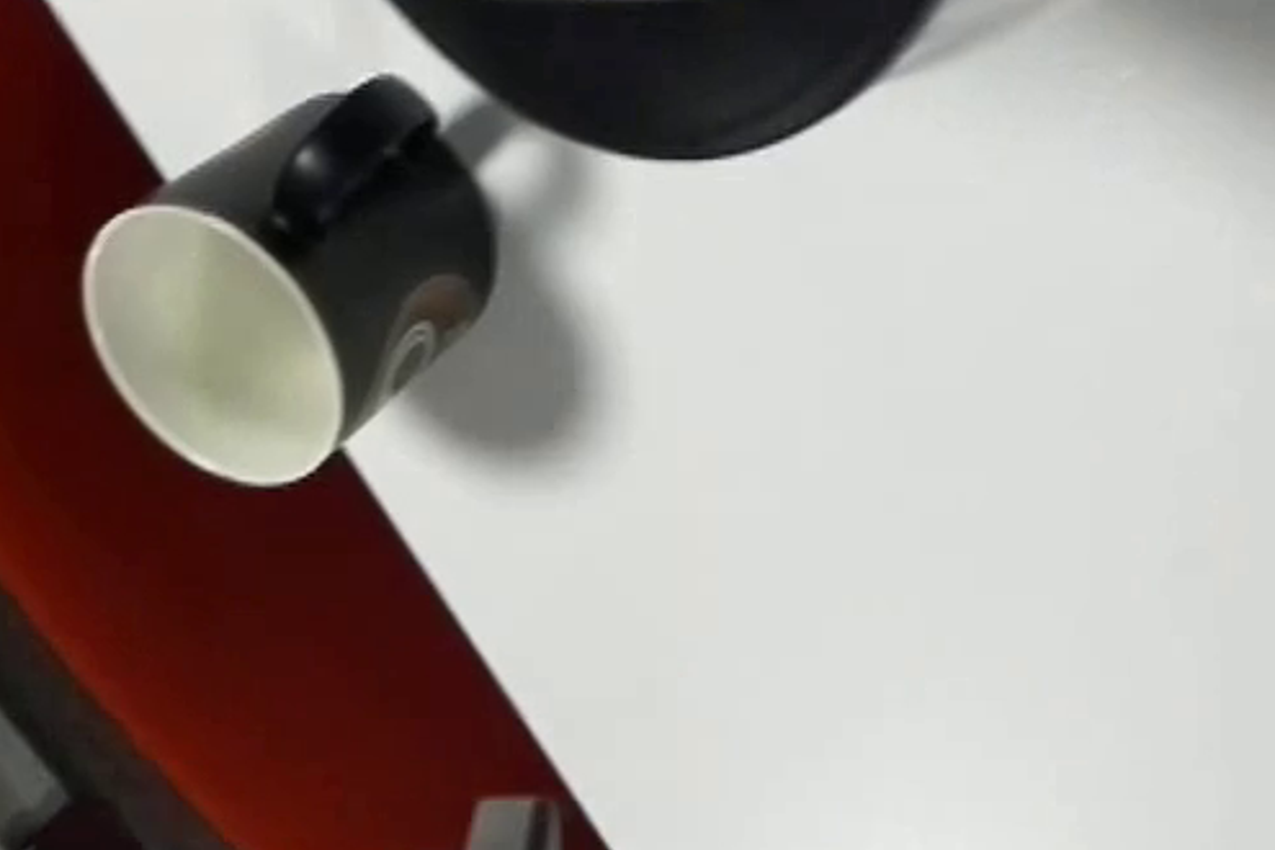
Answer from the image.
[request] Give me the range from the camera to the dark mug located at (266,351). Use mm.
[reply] 546 mm
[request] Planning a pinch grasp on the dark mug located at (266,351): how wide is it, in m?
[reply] 0.082 m
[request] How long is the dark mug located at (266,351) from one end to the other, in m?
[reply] 0.126 m
